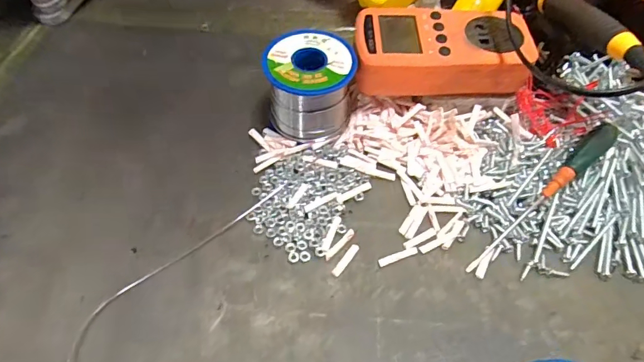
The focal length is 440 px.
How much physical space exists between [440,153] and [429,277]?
0.094m

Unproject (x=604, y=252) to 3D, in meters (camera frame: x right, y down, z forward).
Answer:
(0.190, 0.048, 0.294)

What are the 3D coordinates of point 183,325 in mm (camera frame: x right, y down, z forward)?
(-82, 86, 260)

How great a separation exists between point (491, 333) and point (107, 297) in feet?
0.764

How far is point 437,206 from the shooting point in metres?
0.309

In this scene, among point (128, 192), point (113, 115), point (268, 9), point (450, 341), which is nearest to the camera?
point (450, 341)

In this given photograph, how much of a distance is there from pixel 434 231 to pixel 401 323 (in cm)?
6.8

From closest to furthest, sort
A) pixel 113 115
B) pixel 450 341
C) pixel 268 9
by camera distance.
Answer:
pixel 450 341 < pixel 113 115 < pixel 268 9

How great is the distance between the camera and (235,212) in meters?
0.306

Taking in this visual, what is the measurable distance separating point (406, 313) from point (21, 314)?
0.752ft

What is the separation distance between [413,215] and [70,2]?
1.270 ft

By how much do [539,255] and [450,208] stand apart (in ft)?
0.211

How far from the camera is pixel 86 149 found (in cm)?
33.0

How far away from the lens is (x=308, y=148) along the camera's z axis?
331 millimetres

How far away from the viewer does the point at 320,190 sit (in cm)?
31.4

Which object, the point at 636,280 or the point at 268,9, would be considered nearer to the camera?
the point at 636,280

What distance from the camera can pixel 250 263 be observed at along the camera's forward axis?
28.5cm

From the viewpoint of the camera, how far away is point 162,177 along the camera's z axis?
1.047ft

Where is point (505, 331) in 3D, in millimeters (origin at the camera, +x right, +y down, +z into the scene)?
(111, 91, 265)

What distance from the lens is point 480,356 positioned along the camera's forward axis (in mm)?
255

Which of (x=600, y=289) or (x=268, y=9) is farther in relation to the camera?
(x=268, y=9)

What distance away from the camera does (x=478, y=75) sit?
0.311 m

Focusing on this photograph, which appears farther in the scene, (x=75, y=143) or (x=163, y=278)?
(x=75, y=143)
